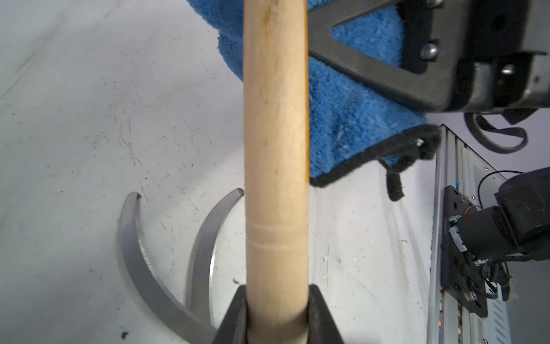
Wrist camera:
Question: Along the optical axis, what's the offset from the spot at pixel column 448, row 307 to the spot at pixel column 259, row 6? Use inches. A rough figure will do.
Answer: -8 inches

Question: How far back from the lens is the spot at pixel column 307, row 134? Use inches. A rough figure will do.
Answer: 3 inches

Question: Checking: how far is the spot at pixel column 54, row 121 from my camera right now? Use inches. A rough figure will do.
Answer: 8 inches

